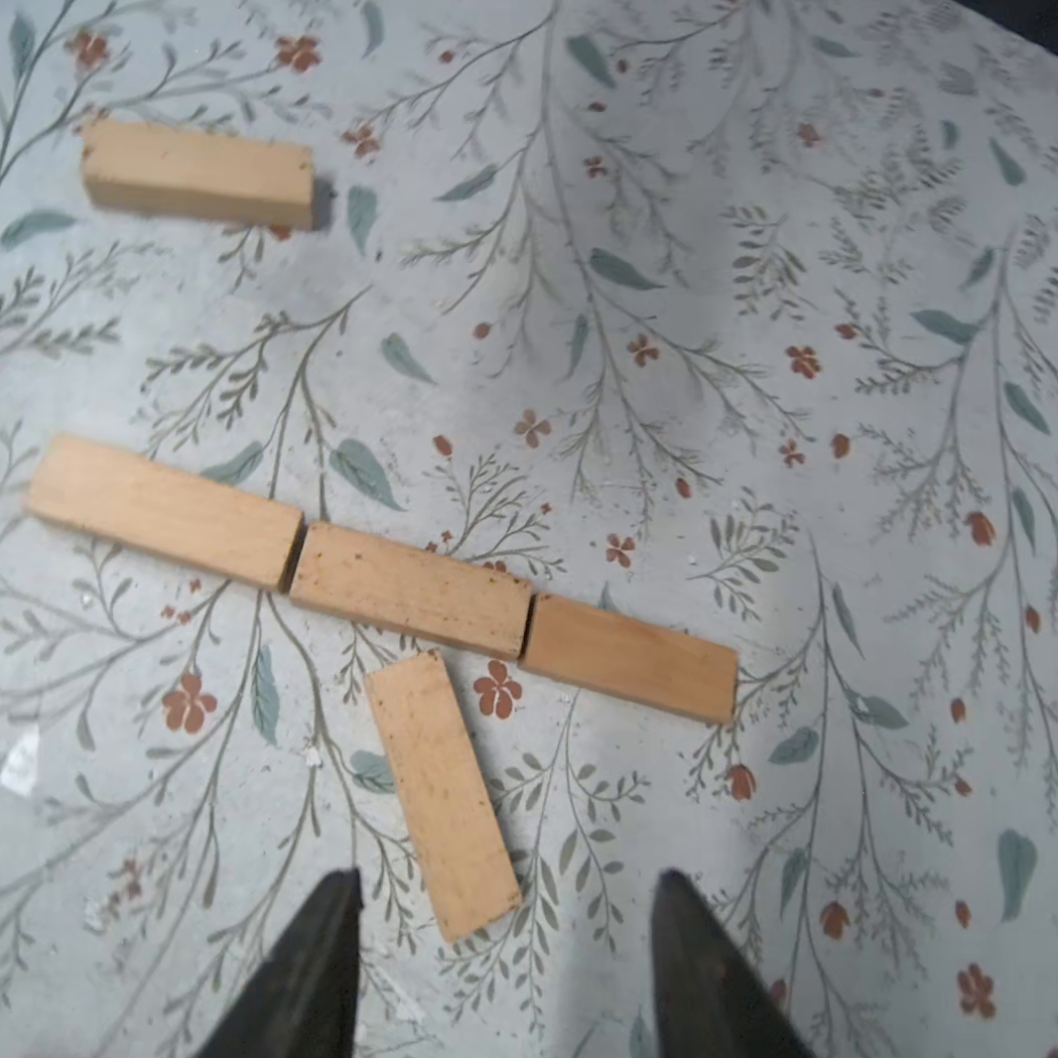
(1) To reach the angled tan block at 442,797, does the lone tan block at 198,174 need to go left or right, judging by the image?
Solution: Right.
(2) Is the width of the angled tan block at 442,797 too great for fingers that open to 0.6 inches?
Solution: Yes.
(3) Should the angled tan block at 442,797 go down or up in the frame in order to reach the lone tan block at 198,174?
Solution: Up.
